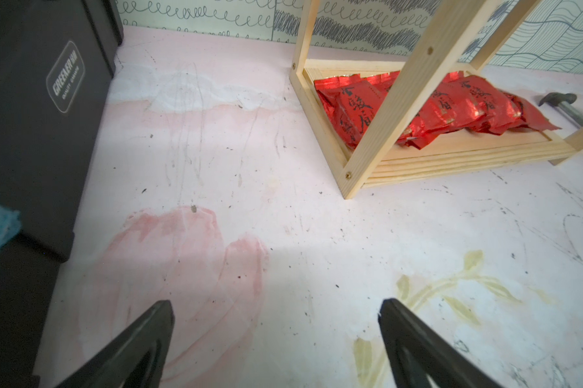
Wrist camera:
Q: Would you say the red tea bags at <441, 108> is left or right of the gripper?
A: right
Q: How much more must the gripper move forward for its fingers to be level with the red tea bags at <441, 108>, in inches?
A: 6.1 in
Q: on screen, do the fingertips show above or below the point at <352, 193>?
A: below
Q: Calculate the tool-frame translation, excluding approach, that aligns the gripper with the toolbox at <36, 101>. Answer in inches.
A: 5.0 in to the left and 2.9 in up
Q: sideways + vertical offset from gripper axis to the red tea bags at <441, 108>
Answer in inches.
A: 6.2 in to the right and 2.3 in up
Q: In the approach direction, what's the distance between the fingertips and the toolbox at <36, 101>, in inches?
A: 2.4 in
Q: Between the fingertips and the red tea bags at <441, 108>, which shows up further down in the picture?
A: the fingertips
